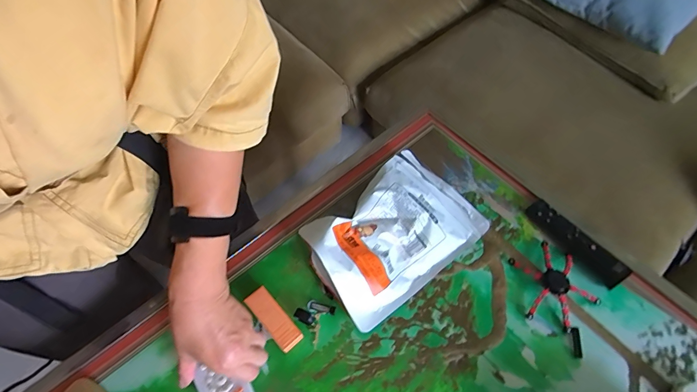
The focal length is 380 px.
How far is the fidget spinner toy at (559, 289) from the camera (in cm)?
51.5
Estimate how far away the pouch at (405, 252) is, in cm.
52.8
